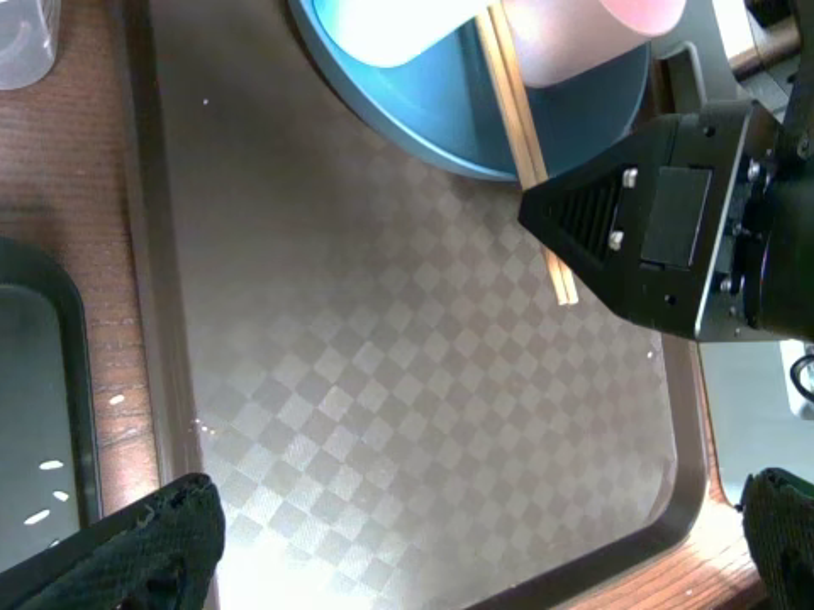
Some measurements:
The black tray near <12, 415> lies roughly eighteen centimetres from the fingertips.
